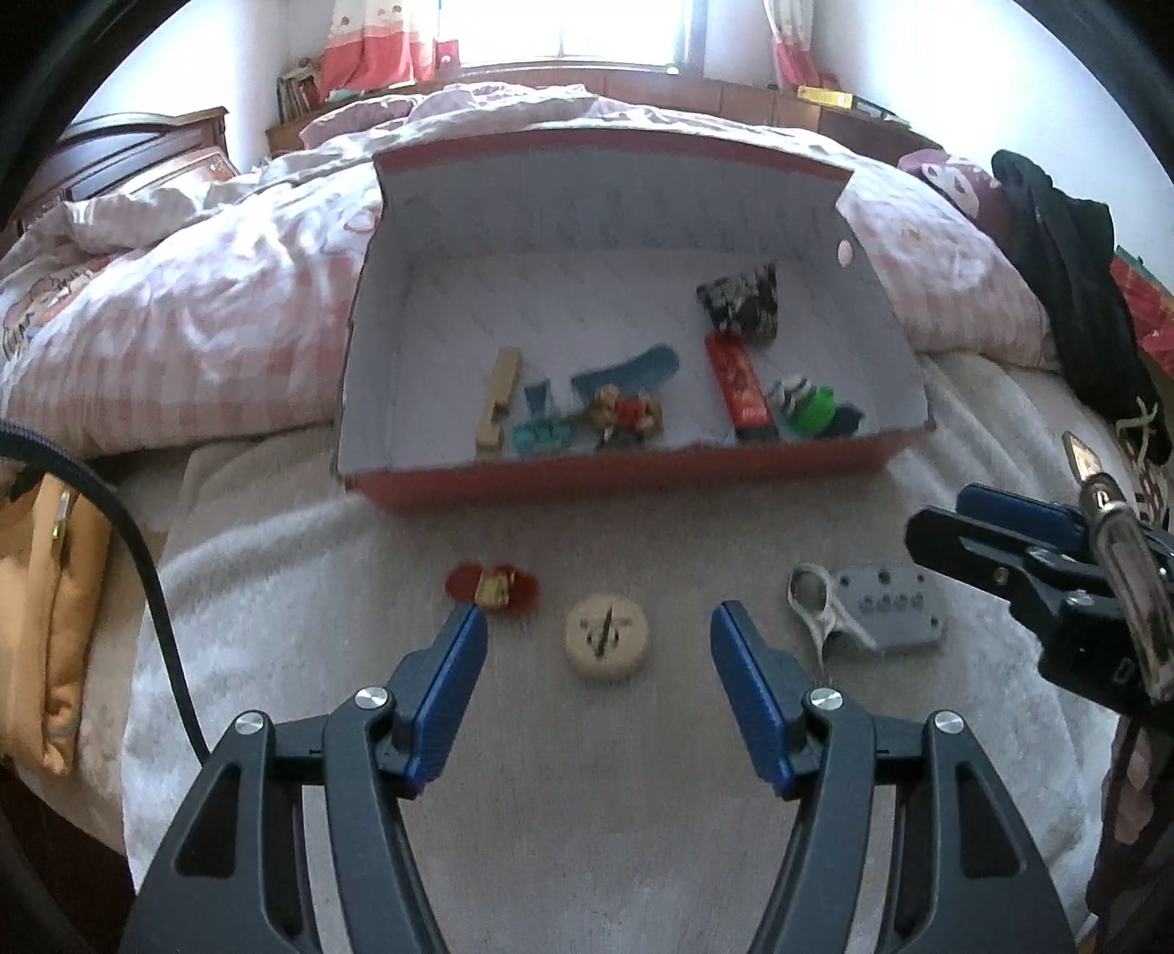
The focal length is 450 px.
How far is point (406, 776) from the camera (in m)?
0.059
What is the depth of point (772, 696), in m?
0.075
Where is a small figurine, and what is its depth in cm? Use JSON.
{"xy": [625, 419], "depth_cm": 20.6}
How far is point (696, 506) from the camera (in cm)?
20.5
